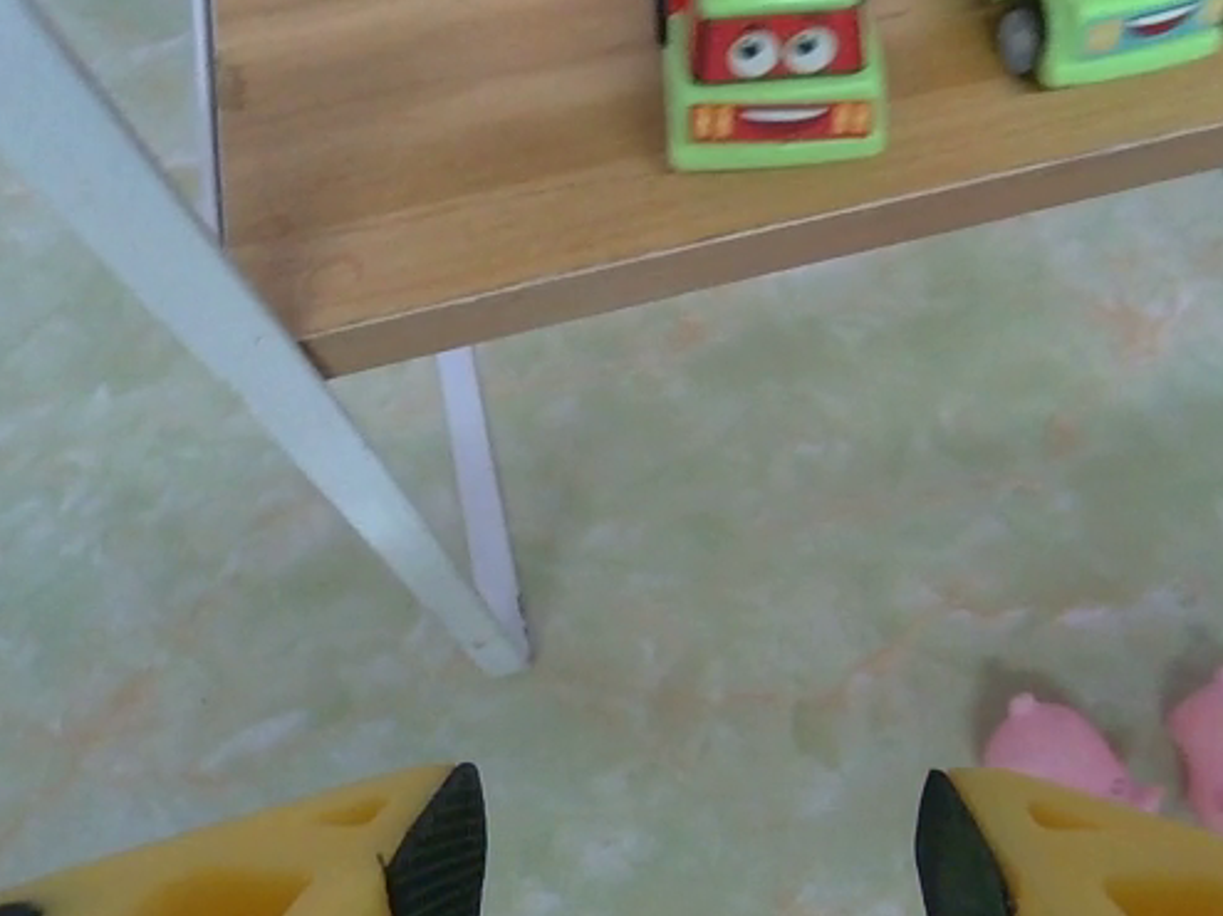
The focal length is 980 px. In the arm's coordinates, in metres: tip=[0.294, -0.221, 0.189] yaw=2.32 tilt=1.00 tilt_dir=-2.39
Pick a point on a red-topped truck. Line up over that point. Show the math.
Red-topped truck: pixel (771, 43)
Going straight down, the gripper lands at: (707, 882)
Offset right in the picture ~ 0.008 m
Offset up in the picture ~ 0.084 m
Picture right, in the arm's axes = (cos(yaw), sin(yaw)) = (cos(2.32), sin(2.32)) = (-0.681, 0.732)
Picture up, in the arm's axes = (-sin(yaw), cos(yaw)) = (-0.732, -0.681)
Move = offset right * picture right + offset up * picture up = 0.008 * (-0.681, 0.732) + 0.084 * (-0.732, -0.681) = (-0.067, -0.051) m
Target = tip + move = (0.294, -0.221) + (-0.067, -0.051) = (0.227, -0.272) m
Length of the move = sqrt((-0.067)**2 + (-0.051)**2) = 0.084 m
Lined up before the move (within 0.02 m)? 0.084 >= 0.02, so no
